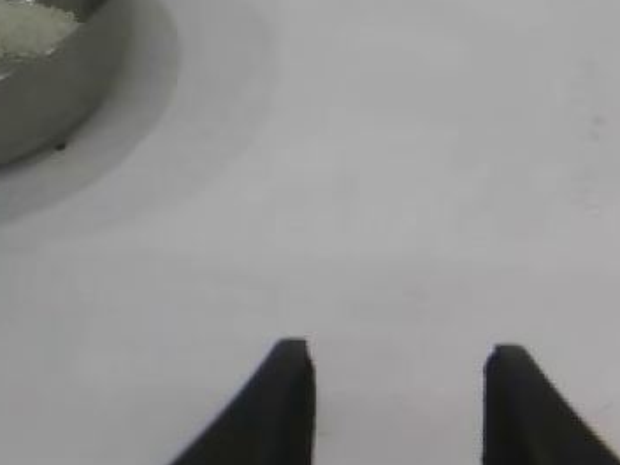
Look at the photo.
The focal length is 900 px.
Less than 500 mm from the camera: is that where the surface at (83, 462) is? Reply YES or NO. YES
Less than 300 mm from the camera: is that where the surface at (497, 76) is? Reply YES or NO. NO
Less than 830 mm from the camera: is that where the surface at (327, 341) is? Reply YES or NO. YES
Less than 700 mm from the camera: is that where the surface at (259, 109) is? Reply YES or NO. YES
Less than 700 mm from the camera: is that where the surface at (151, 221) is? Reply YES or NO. YES
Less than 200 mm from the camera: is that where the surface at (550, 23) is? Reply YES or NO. NO
